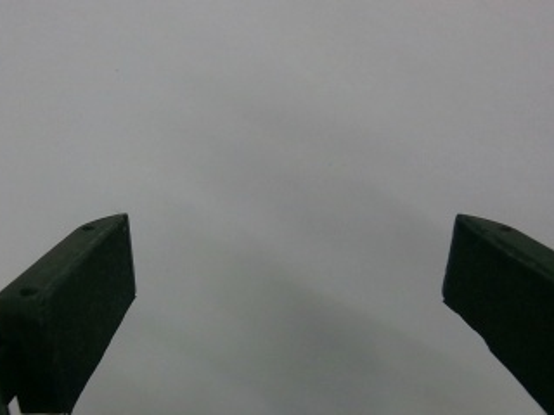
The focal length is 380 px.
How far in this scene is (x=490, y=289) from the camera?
83 millimetres

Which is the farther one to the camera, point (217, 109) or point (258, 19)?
point (258, 19)

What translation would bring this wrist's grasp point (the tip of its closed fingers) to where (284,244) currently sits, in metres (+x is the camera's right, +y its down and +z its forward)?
(0.000, 0.008, 0.033)

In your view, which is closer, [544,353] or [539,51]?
[544,353]

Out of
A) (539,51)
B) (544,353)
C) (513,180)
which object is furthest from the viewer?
(539,51)

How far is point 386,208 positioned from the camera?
0.162 meters

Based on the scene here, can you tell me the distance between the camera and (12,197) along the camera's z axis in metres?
0.133

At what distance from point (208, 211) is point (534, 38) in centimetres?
23.5

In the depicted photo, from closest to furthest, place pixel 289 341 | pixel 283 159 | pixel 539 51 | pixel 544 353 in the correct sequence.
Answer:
1. pixel 544 353
2. pixel 289 341
3. pixel 283 159
4. pixel 539 51

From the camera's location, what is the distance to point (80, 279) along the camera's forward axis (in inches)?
2.69

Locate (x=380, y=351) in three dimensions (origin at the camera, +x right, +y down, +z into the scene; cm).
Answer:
(3.6, 5.1, 13.4)

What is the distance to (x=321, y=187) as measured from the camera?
0.161 meters

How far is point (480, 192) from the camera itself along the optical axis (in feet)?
0.577

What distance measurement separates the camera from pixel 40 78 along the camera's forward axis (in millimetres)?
160

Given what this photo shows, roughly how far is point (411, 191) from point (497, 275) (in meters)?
0.091

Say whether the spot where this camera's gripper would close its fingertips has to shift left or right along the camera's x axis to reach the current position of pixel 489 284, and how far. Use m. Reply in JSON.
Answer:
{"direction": "right", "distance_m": 0.043}

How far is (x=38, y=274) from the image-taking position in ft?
0.209

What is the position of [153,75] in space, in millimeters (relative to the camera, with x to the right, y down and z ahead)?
(-58, -62, 172)

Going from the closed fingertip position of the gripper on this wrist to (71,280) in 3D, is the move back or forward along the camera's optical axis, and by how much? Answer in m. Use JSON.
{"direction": "back", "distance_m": 0.047}

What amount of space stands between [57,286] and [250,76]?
0.476ft

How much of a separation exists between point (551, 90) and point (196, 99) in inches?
7.88

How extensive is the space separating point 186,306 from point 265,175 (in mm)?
62

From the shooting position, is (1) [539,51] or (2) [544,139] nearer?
(2) [544,139]

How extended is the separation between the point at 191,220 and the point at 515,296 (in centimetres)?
10.4

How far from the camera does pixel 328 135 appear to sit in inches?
6.86

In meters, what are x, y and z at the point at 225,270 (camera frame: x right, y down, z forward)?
(-0.019, 0.023, 0.136)

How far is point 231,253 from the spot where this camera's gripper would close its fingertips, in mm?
35
